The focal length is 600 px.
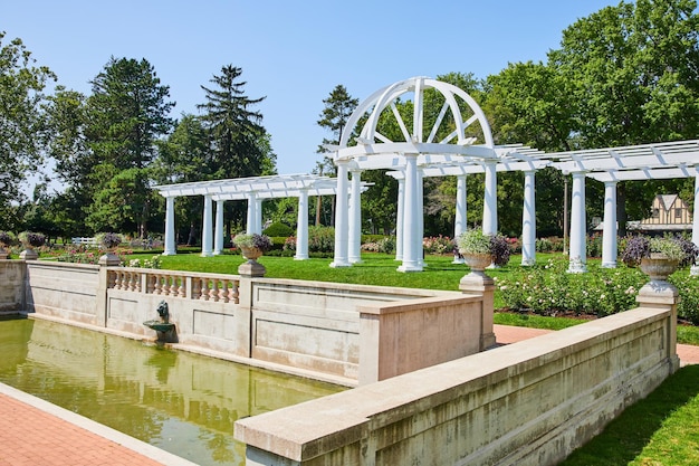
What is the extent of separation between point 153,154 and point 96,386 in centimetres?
5736

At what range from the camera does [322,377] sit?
11953 mm

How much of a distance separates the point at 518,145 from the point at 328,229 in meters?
18.0

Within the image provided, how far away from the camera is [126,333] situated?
17281mm

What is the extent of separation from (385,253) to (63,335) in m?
27.4

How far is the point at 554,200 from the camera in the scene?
175 feet

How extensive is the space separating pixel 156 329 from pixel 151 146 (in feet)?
176

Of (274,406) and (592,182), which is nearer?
(274,406)

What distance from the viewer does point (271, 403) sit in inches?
423

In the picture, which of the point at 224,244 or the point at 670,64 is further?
the point at 224,244

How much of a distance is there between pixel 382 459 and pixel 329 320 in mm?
8070

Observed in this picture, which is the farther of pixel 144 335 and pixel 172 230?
pixel 172 230

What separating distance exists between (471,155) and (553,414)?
690 inches

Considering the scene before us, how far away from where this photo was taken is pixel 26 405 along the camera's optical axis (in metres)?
9.38

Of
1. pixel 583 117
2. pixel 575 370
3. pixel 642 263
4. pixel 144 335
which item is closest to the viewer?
pixel 575 370

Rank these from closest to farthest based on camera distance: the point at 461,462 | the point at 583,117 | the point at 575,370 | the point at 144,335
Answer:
the point at 461,462
the point at 575,370
the point at 144,335
the point at 583,117

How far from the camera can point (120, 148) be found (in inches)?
2400

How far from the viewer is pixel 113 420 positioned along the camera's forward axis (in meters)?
9.67

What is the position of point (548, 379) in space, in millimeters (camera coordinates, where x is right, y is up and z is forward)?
(2088, -1532, 6293)

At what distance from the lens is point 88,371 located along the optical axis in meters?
13.1

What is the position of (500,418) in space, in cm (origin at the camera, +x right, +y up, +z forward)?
(136, -167, 540)

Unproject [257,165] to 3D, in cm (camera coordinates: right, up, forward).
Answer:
(-958, 697, 6247)

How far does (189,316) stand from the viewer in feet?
50.4
